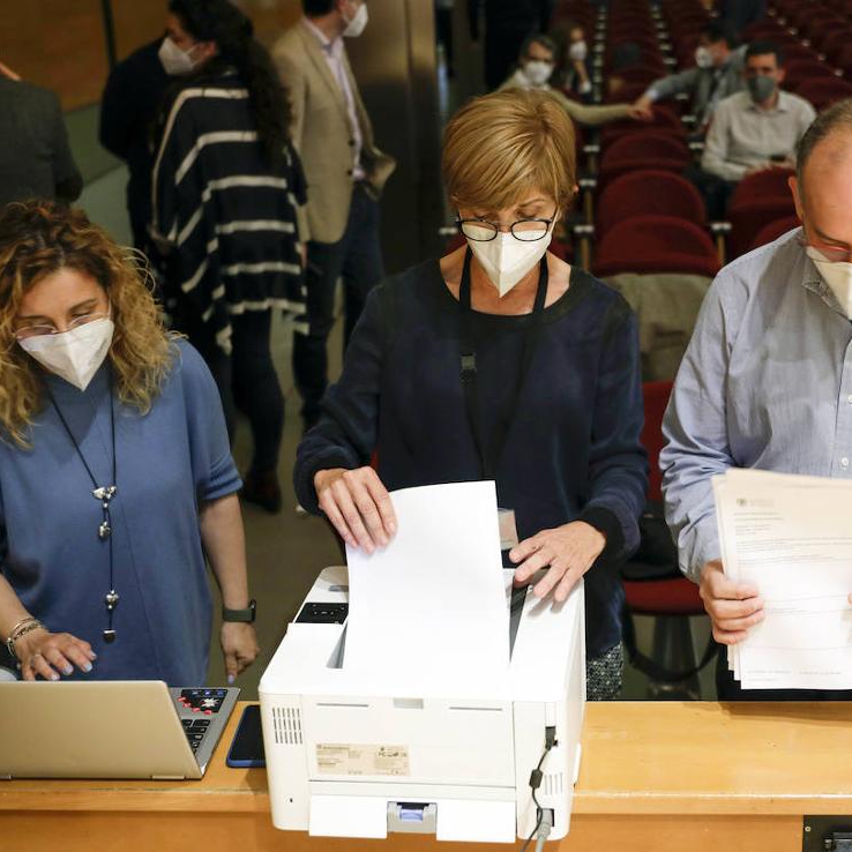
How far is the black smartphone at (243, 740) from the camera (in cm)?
169.3
